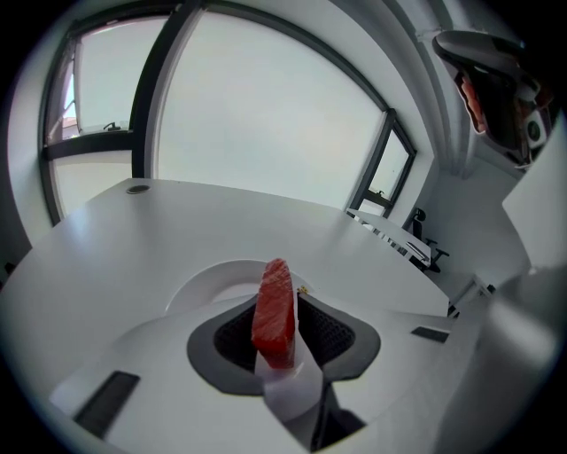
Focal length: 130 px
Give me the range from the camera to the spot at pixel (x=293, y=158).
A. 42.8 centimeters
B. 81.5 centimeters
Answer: B.
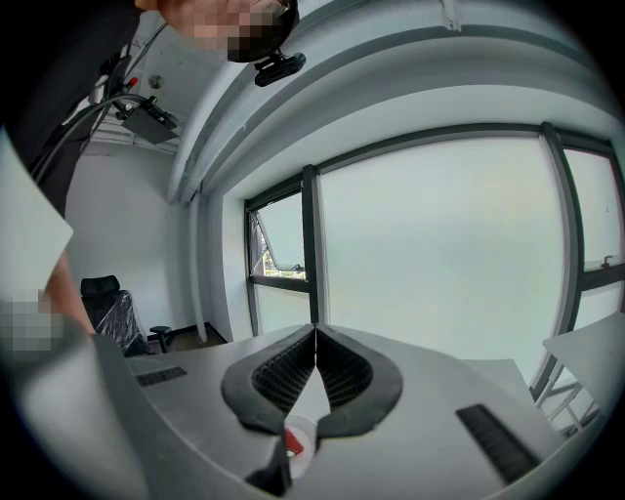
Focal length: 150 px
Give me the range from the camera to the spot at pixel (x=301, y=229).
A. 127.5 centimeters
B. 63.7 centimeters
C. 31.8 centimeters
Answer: A.
